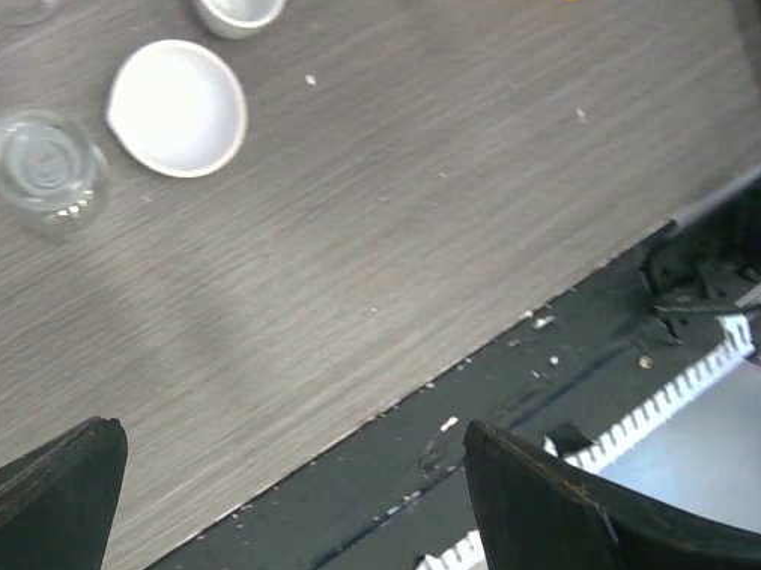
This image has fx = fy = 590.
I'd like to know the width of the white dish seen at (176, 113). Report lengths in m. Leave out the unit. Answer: 0.066
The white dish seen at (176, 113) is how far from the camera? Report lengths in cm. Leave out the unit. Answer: 29.7
